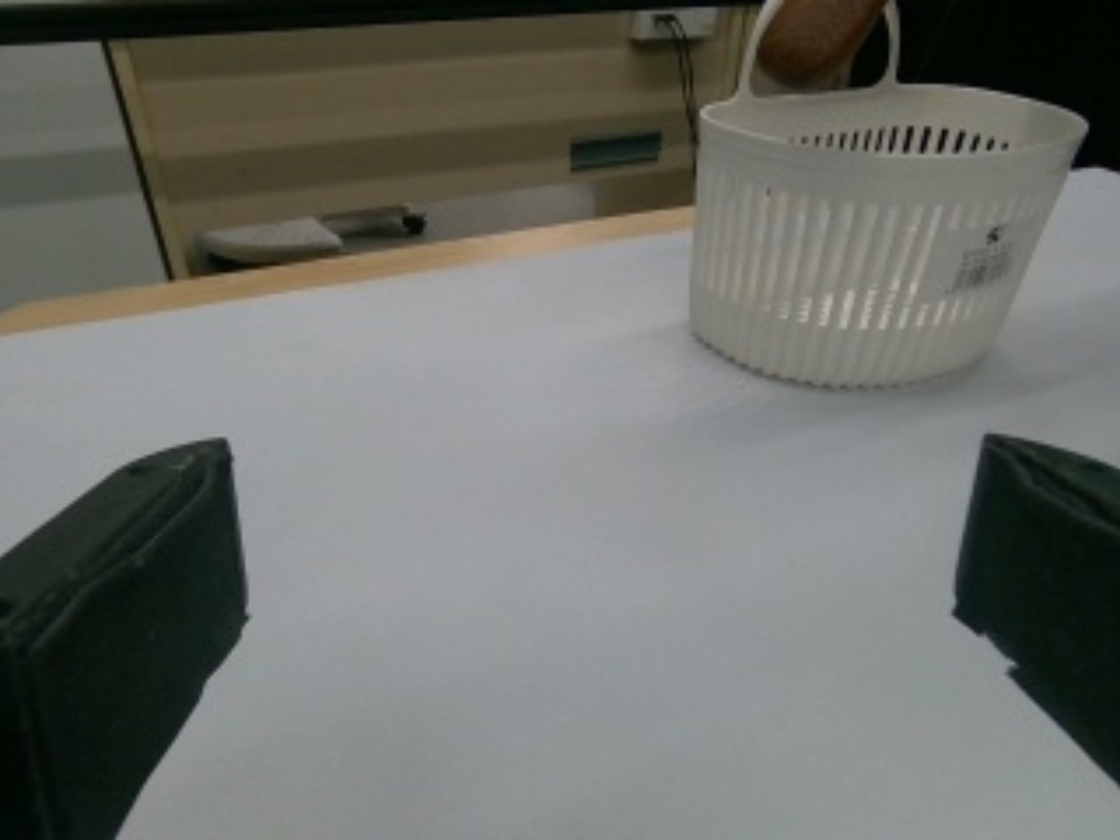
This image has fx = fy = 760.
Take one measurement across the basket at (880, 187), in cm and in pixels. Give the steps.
Real size ≈ 14.4 cm
Edges: (700, 134), (1022, 272)
Size in the image = √((1022 − 700)² + (272 − 134)²) = 350 px
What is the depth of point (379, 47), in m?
1.310
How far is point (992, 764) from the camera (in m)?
0.182
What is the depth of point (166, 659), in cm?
7.4
